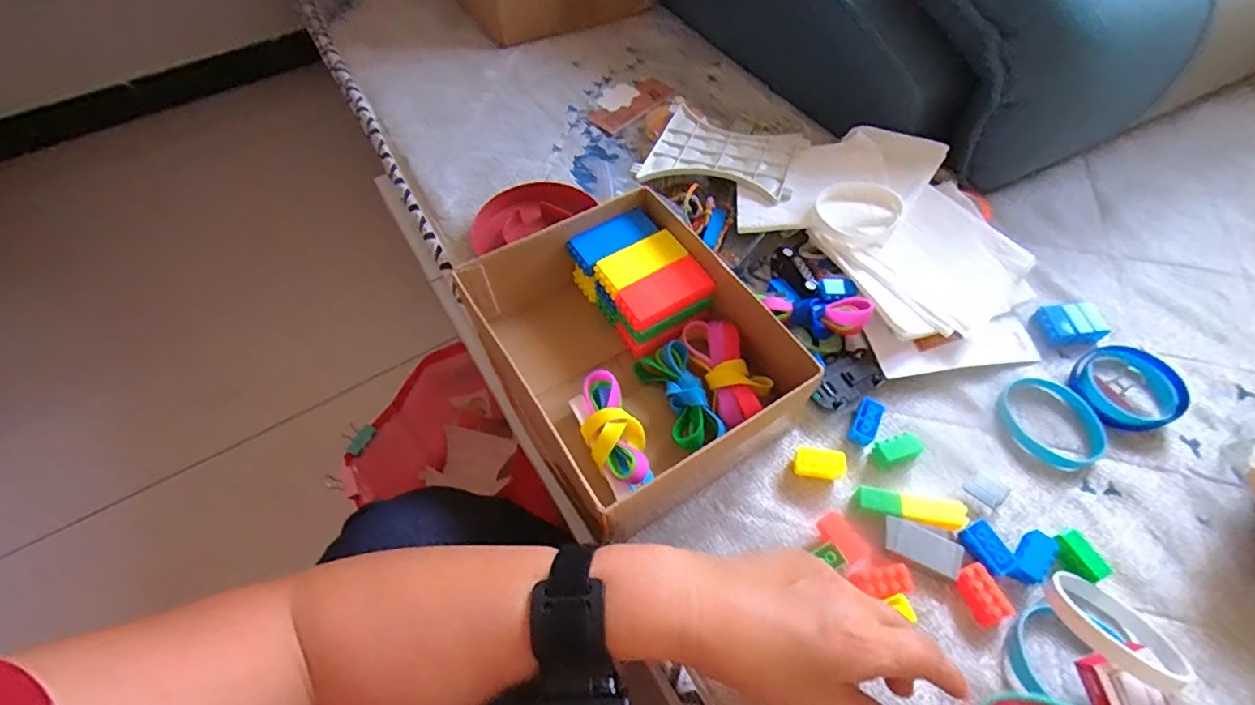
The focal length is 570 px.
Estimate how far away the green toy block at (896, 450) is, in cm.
40.8
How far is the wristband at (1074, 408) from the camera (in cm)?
41.9
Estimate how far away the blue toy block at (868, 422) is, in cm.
41.8
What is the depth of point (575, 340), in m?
0.377
